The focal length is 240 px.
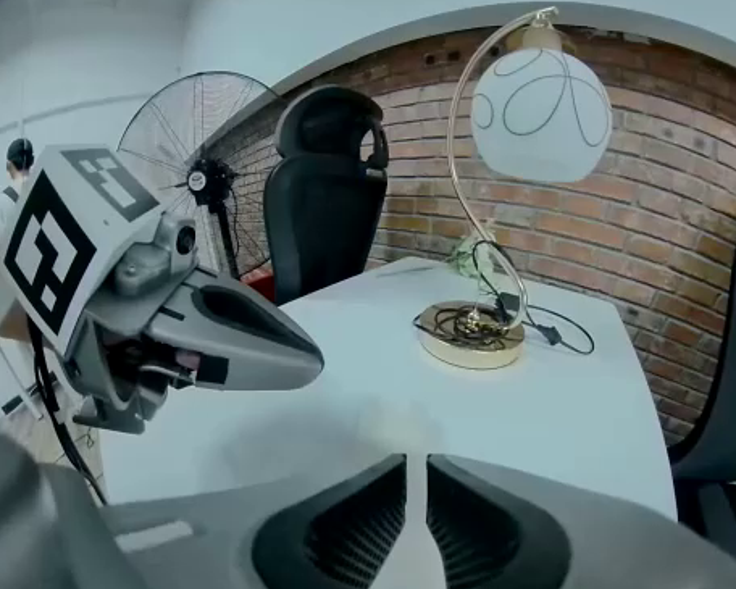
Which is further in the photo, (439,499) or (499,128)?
(499,128)

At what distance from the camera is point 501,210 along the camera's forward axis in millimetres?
604

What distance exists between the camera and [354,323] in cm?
38.9

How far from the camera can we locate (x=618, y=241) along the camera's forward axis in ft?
1.35

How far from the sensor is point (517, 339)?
0.27m

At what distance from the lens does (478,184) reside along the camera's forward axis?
62.8cm

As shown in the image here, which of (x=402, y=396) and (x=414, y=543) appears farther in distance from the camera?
(x=402, y=396)

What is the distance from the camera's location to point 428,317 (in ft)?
1.10

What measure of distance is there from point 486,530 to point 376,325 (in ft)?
1.10

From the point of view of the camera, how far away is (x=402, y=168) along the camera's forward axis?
77.6 centimetres

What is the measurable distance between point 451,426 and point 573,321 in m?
0.34

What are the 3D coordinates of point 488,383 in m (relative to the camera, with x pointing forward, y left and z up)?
(0.238, -0.133, -0.097)

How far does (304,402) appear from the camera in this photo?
240 millimetres

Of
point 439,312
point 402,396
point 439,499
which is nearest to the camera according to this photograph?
point 439,499

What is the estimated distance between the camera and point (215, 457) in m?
0.18

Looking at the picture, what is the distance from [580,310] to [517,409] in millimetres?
360

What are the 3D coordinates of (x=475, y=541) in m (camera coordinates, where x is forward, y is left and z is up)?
(0.051, -0.032, -0.081)

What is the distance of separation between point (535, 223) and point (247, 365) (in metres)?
0.69

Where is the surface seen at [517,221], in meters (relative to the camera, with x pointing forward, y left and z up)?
(0.582, -0.390, 0.210)

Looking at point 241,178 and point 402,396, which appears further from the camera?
point 241,178

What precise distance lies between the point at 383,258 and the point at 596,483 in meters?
0.88

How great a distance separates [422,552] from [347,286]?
1.594ft

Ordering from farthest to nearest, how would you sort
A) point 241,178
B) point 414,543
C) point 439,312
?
point 241,178 → point 439,312 → point 414,543
